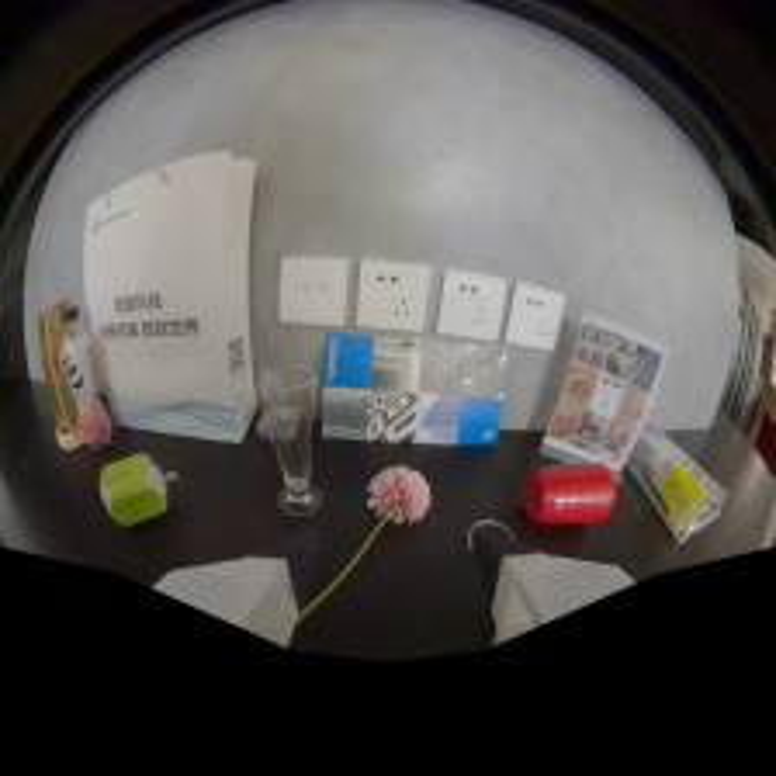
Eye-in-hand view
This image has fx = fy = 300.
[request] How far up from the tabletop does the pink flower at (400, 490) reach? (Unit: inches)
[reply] 1.6 inches
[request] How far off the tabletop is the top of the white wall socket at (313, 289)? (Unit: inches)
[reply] 8.7 inches
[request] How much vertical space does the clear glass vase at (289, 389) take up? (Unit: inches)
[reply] 5.5 inches
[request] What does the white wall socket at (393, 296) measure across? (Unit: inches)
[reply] 3.3 inches
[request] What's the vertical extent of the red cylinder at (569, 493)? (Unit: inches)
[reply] 2.8 inches
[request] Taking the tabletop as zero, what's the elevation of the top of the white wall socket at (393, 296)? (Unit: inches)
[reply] 8.7 inches
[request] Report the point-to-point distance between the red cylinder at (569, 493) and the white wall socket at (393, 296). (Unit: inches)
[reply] 12.1 inches
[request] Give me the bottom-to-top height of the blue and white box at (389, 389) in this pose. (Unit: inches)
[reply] 4.9 inches
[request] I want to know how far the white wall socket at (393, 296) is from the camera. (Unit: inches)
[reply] 14.5 inches
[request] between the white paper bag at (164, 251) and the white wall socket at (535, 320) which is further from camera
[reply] The white wall socket
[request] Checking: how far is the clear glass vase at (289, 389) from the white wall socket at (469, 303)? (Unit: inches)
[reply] 10.3 inches
